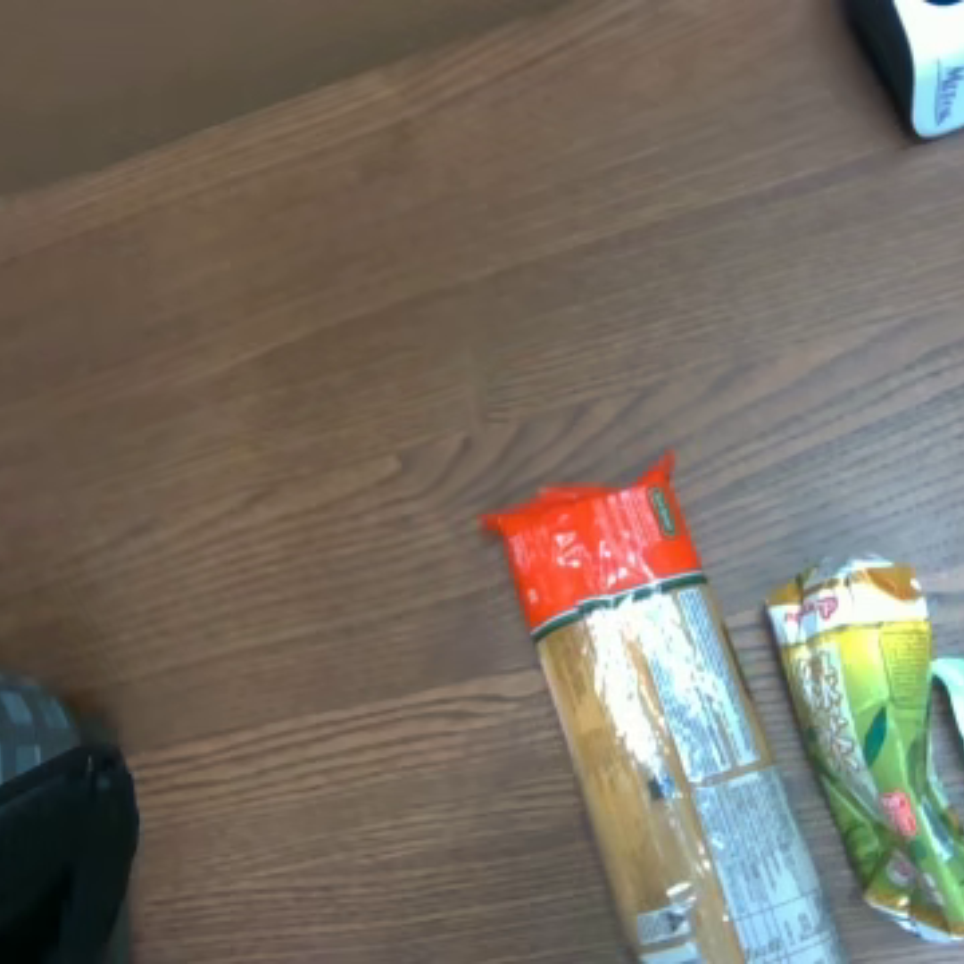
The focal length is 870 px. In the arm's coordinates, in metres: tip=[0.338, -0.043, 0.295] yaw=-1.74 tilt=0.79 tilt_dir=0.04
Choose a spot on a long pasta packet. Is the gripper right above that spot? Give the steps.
Long pasta packet: at (700, 844)
Going straight down, the gripper lands at: (715, 773)
Error right in the picture ≈ -0.008 m
Error up in the picture ≈ -0.027 m
Picture right, in the arm's axes = (cos(yaw), sin(yaw)) = (cos(-1.74), sin(-1.74)) = (-0.168, -0.986)
Picture up, in the arm's axes = (-sin(yaw), cos(yaw)) = (0.986, -0.168)
Move = error right * picture right + error up * picture up = -0.008 * (-0.168, -0.986) + (-0.027) * (0.986, -0.168) = (-0.025, 0.012) m
New position = tip + move = (0.338, -0.043) + (-0.025, 0.012) = (0.313, -0.031) m
Length of the move = sqrt((-0.025)^2 + 0.012^2) = 0.028 m
Lined up (within 0.02 m)? 0.028 >= 0.02, so no
